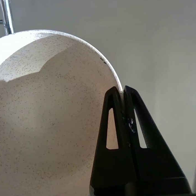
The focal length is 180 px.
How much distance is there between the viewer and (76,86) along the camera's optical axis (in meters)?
0.176

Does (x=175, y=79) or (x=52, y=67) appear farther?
(x=175, y=79)

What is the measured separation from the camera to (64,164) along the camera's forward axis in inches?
7.17

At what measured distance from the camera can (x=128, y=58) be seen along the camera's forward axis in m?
0.244

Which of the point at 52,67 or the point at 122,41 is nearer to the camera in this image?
the point at 52,67

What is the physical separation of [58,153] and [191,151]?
19.5 cm

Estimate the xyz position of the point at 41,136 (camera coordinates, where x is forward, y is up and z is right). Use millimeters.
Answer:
(190, -40, -59)

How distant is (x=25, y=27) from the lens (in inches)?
10.62

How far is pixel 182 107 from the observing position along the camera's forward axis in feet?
0.800

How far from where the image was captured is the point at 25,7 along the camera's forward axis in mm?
261

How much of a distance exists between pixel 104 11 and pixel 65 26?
59mm

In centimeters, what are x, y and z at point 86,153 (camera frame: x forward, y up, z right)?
(17.8, -5.5, -1.1)

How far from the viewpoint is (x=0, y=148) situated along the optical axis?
18.0cm

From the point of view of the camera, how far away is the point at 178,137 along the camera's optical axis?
25.7 cm

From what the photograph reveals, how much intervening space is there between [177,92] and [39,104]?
0.177 metres

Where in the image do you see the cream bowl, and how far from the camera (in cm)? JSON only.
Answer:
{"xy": [22, 115], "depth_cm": 18.8}

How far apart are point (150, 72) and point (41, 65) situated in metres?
0.143

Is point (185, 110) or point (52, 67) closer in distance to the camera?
point (52, 67)
